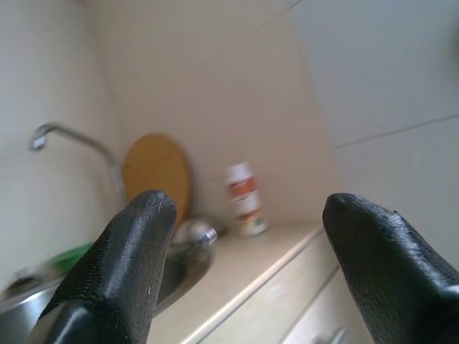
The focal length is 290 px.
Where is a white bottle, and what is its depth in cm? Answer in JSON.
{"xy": [244, 193], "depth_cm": 59.4}
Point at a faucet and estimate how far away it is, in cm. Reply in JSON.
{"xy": [37, 145], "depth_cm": 69.7}
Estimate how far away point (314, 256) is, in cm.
39.0
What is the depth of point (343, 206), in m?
0.09
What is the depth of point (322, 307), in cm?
38.3
